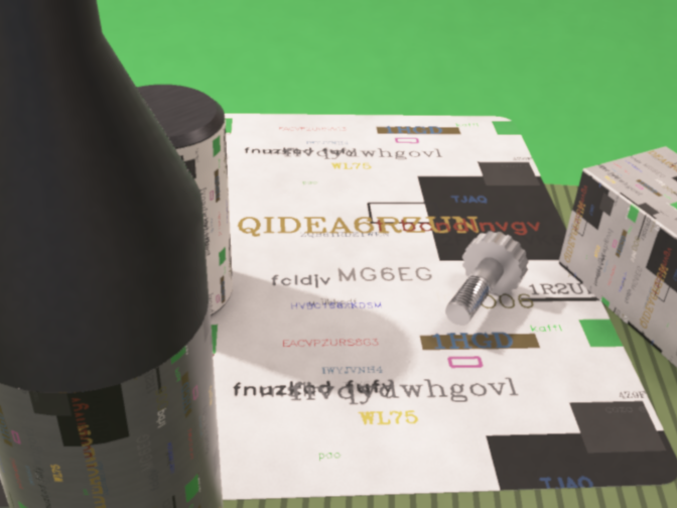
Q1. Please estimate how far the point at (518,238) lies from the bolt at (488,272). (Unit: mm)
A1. 84 mm

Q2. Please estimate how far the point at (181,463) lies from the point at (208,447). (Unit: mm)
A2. 16 mm

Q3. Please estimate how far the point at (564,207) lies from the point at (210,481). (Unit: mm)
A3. 377 mm

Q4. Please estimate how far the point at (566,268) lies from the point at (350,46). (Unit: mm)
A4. 1923 mm

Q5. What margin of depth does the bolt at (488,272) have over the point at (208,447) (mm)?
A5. 196 mm

